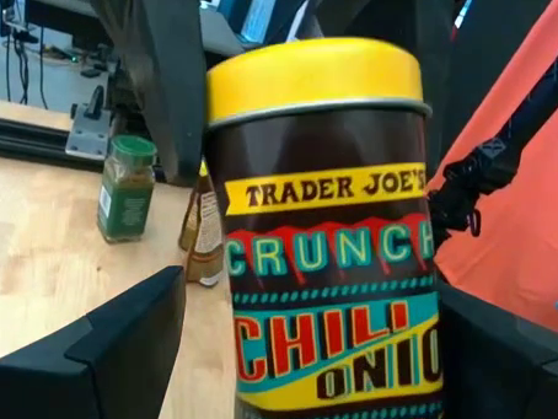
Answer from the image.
The yellow lid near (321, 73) sits, compared with the green-lidded jar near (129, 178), to the right in the photo.
Pushing the green-lidded jar to the yellow lid moves it, in depth from the camera, closer
